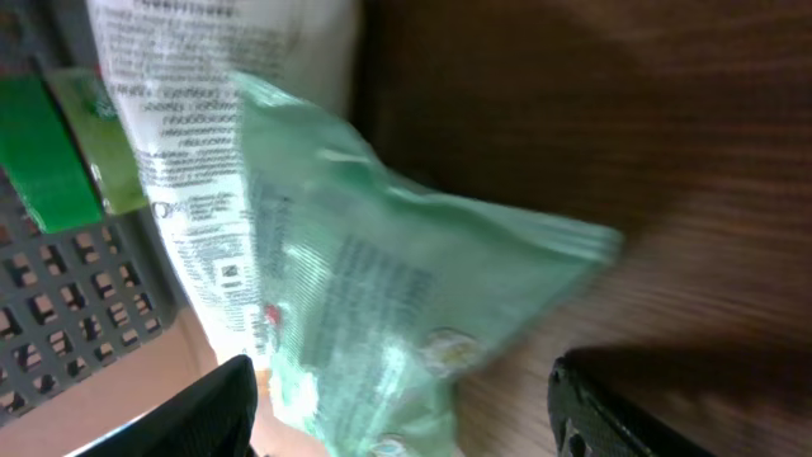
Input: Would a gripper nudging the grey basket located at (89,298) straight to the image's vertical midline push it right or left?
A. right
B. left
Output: A
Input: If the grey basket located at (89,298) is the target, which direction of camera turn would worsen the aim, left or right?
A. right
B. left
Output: A
